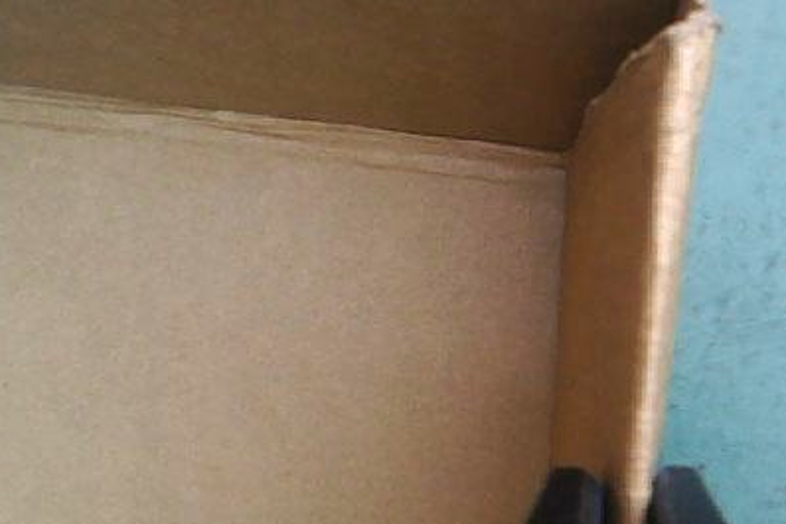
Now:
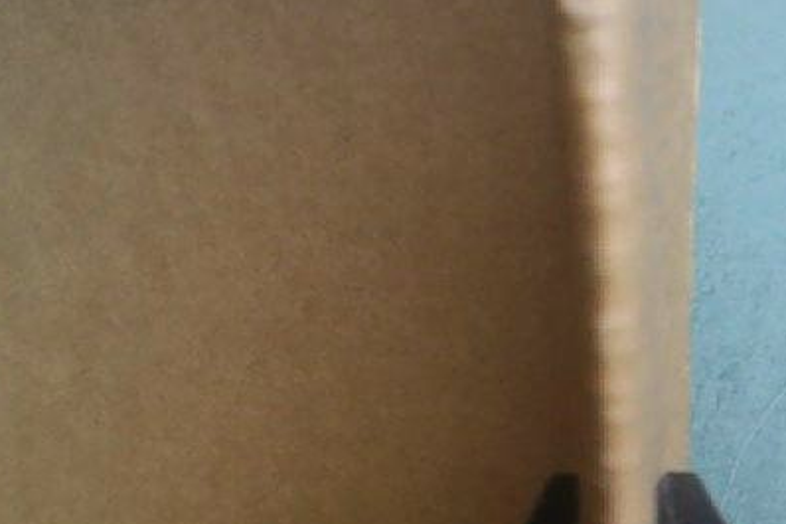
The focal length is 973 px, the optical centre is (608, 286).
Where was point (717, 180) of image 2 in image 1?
hidden
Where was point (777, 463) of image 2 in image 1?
out of view
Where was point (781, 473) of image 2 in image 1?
out of view
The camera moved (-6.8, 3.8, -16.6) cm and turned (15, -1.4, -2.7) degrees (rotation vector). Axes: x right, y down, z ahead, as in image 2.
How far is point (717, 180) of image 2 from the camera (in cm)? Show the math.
Same point in image 1: hidden, so can't triangulate
Estimated depth ≈ 37.4 cm
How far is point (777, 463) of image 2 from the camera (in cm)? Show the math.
Same point in image 1: out of view, so can't triangulate
Estimated depth ≈ 34.6 cm
